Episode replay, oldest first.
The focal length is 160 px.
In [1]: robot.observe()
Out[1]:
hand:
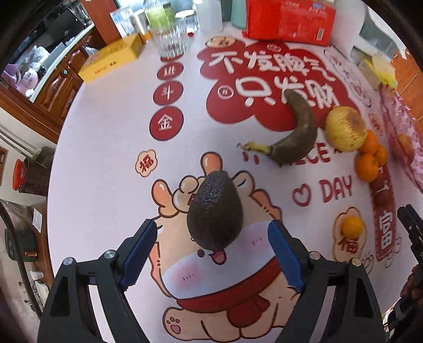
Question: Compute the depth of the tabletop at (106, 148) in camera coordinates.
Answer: about 9.1 inches

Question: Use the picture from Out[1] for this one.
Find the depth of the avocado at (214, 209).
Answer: about 5.6 inches

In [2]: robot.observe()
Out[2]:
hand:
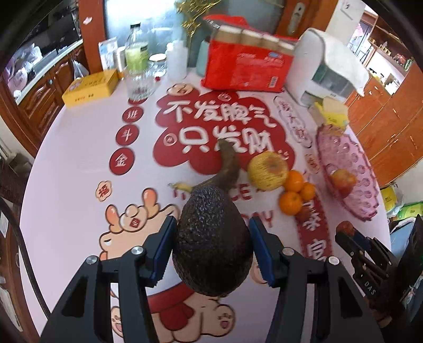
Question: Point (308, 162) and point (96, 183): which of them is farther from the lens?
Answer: point (308, 162)

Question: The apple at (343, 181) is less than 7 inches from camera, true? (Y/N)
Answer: N

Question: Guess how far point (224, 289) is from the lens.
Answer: about 3.0 inches

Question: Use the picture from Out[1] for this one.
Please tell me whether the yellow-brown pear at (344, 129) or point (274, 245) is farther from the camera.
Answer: the yellow-brown pear at (344, 129)

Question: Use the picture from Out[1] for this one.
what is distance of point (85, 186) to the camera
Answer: about 8.6 inches

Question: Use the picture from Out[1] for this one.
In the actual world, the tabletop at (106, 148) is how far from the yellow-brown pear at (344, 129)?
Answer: about 14.2 inches

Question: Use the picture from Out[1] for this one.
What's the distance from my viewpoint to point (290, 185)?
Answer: about 7.5 inches

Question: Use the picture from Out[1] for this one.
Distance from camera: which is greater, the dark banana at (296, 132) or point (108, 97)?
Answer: point (108, 97)

